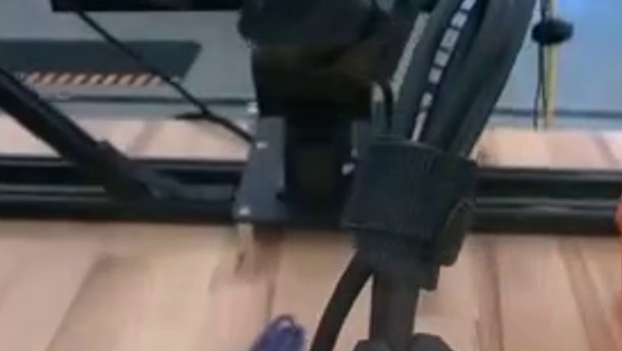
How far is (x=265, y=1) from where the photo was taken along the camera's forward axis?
32.0 cm

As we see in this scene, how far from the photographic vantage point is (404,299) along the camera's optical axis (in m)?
0.12

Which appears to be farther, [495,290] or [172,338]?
[495,290]

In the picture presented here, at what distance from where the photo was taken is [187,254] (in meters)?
0.55

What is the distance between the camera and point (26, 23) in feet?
11.09

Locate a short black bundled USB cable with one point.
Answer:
[427, 80]

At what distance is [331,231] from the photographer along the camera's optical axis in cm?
57.1

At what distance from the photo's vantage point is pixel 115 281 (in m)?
0.52

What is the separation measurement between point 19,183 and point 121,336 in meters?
0.21

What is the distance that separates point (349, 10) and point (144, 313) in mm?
287

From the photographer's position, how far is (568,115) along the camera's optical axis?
2.73 meters

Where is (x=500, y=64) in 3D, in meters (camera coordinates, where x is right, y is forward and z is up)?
(0.032, 0.127, 0.018)

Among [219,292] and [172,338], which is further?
[219,292]

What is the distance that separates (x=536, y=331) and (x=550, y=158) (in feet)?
0.77

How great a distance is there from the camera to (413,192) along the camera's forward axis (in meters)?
0.12

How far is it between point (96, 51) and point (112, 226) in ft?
8.59

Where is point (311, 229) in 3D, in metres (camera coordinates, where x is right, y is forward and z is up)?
(0.000, 0.565, -0.042)
